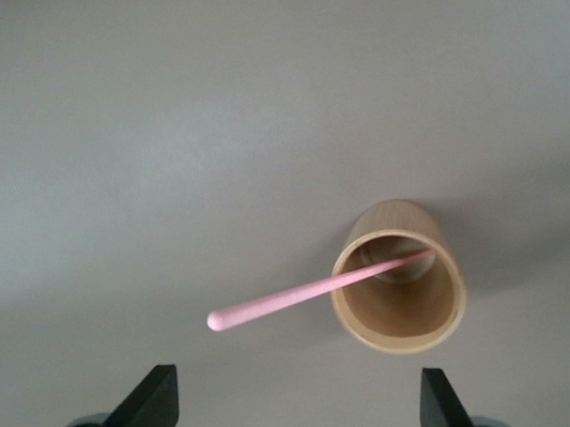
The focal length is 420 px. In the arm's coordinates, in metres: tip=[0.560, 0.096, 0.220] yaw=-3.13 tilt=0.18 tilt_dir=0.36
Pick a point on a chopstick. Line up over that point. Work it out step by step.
Chopstick: at (308, 290)
Spot straight below the gripper: (339, 293)
Offset right in the picture: about -0.013 m
Offset up in the picture: about 0.012 m
Picture right, in the arm's axes = (cos(yaw), sin(yaw)) = (cos(-3.13), sin(-3.13)) = (-1.000, -0.012)
Picture up, in the arm's axes = (-sin(yaw), cos(yaw)) = (0.012, -1.000)
Move = offset right * picture right + offset up * picture up = -0.013 * (-1.000, -0.012) + 0.012 * (0.012, -1.000) = (0.013, -0.012) m
Goal = tip + move = (0.560, 0.096) + (0.013, -0.012) = (0.573, 0.084) m
Distance to move = sqrt(0.013^2 + (-0.012)^2) = 0.018 m
Lined up before the move (within 0.02 m)? 0.018 < 0.02, so yes
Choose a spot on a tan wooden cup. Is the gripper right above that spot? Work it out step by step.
Tan wooden cup: at (398, 280)
Spot straight below the gripper: (339, 293)
Offset right in the picture: about 0.036 m
Offset up in the picture: about -0.024 m (as if seen from straight overhead; perspective puts the point's pixel above the landing spot)
Picture right, in the arm's axes = (cos(yaw), sin(yaw)) = (cos(-3.13), sin(-3.13)) = (-1.000, -0.012)
Picture up, in the arm's axes = (-sin(yaw), cos(yaw)) = (0.012, -1.000)
Move = offset right * picture right + offset up * picture up = 0.036 * (-1.000, -0.012) + (-0.024) * (0.012, -1.000) = (-0.036, 0.024) m
Goal = tip + move = (0.560, 0.096) + (-0.036, 0.024) = (0.524, 0.120) m
Distance to move = sqrt((-0.036)^2 + 0.024^2) = 0.043 m
Lined up (within 0.02 m)? 0.043 >= 0.02, so no
